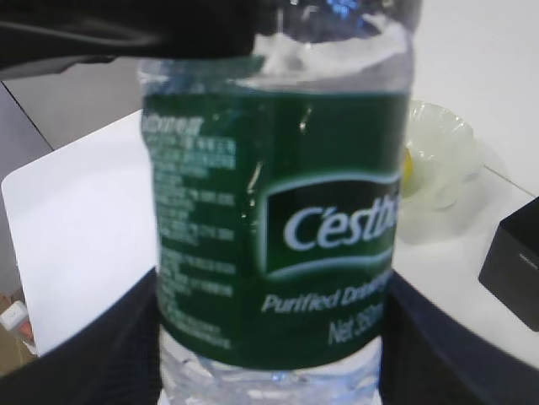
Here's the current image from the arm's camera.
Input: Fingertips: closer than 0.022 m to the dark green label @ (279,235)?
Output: No.
